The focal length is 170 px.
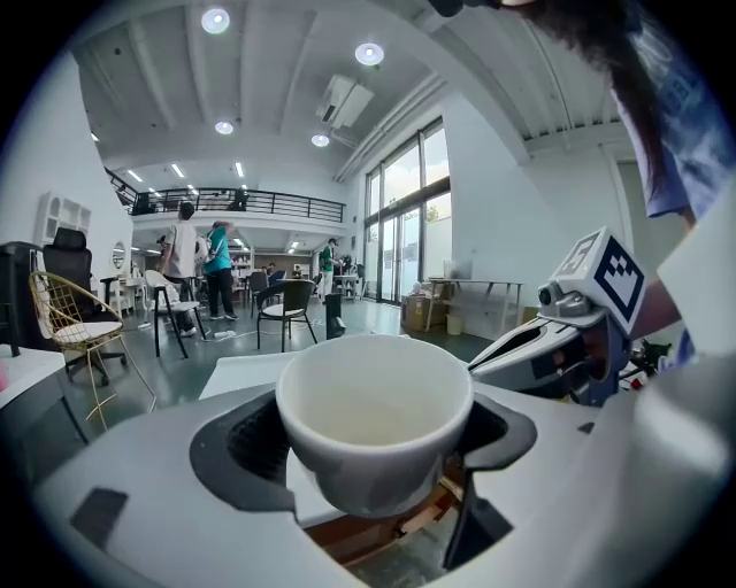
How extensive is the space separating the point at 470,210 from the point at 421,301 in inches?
62.21

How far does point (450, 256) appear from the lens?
296.4 centimetres

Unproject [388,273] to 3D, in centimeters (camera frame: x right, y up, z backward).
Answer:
(44.1, 59.6, -454.6)

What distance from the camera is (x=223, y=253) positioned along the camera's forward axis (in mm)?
2199

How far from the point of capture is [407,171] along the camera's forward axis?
12.148 feet

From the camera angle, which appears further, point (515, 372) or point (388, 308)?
point (388, 308)

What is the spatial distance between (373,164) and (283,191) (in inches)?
121.85

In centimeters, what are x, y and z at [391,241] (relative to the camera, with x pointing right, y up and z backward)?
(51.8, 141.0, -433.9)

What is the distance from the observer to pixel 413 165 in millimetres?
3526

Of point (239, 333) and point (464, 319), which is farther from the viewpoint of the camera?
point (464, 319)

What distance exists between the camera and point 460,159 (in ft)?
7.266

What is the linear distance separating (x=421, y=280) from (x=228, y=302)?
139.75 inches

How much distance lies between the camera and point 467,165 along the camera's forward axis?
7.051 ft

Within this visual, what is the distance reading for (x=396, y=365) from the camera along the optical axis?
10.3cm

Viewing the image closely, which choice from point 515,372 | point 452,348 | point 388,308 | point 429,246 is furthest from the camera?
point 388,308

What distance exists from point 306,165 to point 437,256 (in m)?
5.569

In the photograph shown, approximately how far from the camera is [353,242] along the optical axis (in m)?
5.461

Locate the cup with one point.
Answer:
(375,416)
